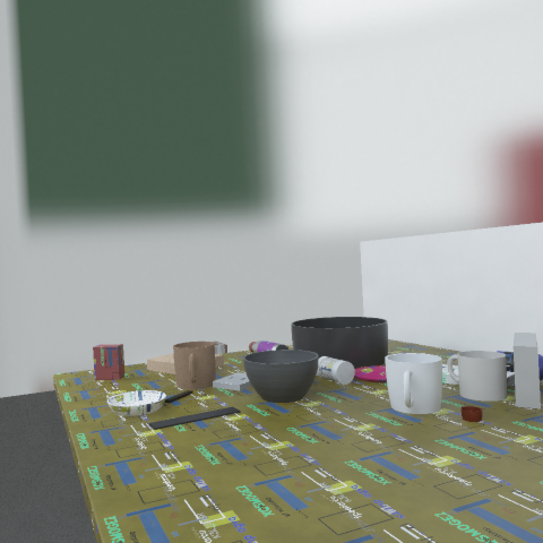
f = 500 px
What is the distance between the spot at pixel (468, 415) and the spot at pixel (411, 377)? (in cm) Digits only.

10.0

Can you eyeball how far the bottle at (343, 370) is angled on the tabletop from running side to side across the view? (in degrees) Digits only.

60

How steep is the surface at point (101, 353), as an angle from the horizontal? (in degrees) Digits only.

89

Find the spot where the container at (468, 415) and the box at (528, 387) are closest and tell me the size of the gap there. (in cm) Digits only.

9.5

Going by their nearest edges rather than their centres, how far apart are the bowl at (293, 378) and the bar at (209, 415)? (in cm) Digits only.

6.0

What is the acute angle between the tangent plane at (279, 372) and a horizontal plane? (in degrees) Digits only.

81

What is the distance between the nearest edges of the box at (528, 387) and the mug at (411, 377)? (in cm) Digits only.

11.5

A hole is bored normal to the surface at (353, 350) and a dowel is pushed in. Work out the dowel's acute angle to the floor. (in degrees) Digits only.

3

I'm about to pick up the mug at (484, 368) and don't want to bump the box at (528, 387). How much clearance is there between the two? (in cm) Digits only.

1.3

